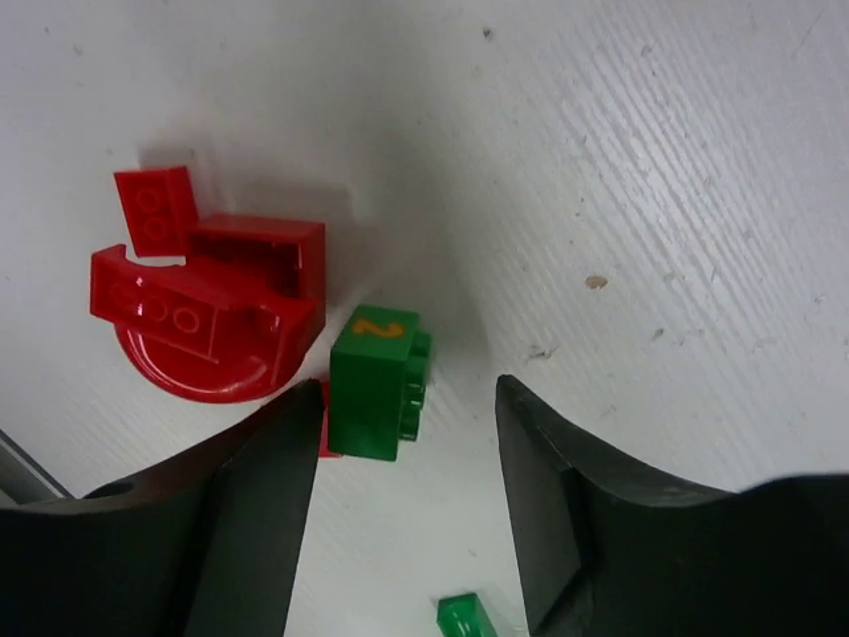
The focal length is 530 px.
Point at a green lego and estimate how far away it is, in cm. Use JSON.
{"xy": [377, 380], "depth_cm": 13.1}
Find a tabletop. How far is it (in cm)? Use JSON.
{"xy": [637, 199], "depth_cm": 13.7}
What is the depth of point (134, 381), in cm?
17.8
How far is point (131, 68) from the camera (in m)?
0.138
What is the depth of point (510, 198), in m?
0.141
